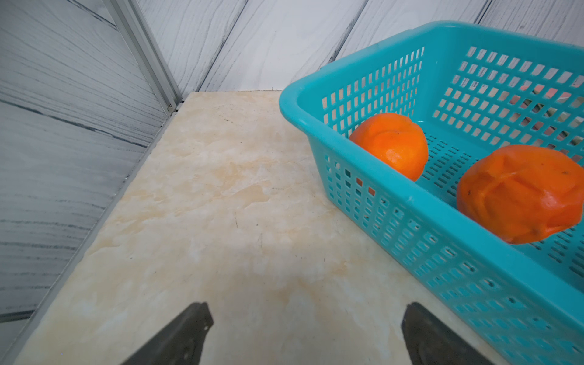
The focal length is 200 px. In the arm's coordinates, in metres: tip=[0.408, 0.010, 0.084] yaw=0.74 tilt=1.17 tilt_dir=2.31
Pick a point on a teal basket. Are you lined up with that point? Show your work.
Teal basket: pixel (489, 89)
Spot straight below the gripper: (300, 334)
Gap right in the image ≈ 0.213 m
Gap up in the image ≈ 0.208 m
Image right, in the arm's axes = (cos(yaw), sin(yaw)) = (cos(0.74), sin(0.74)) = (0.738, 0.674)
Image up, in the arm's axes = (-sin(yaw), cos(yaw)) = (-0.674, 0.738)
Move = gap right × image right + gap up × image up = 0.213 × (0.738, 0.674) + 0.208 × (-0.674, 0.738) = (0.017, 0.297) m
New position = tip + move = (0.408, 0.010) + (0.017, 0.297) = (0.425, 0.307) m
Distance to move = √(0.017² + 0.297²) = 0.297 m
Lined up (within 0.02 m)? 0.297 ≥ 0.02, so no
